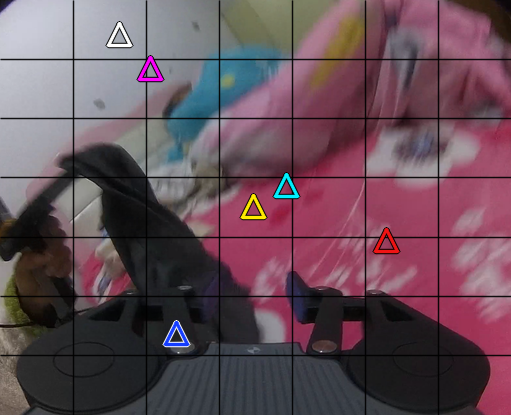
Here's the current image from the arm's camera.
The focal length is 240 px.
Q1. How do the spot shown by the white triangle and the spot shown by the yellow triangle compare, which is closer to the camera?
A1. It's the spot shown by the yellow triangle.

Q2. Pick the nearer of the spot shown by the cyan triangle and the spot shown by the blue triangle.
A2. Going with the spot shown by the blue triangle.

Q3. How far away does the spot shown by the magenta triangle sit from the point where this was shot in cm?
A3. Around 136.6 centimeters.

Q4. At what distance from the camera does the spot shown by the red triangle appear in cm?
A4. Around 23.7 centimeters.

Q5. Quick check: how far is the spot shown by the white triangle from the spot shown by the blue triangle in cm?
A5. I get 193.0 centimeters.

